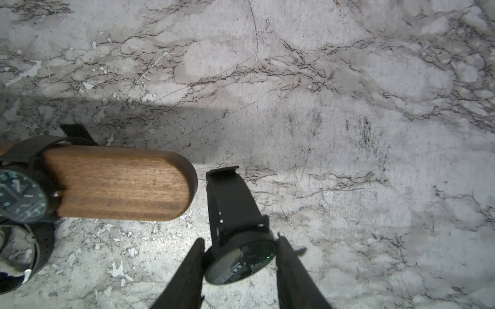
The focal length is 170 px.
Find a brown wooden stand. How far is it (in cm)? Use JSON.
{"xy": [117, 182], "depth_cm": 12.5}
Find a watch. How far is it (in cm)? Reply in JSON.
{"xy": [38, 232], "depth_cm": 18.4}
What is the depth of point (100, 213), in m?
0.130
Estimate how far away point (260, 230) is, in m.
0.091
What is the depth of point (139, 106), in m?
0.211
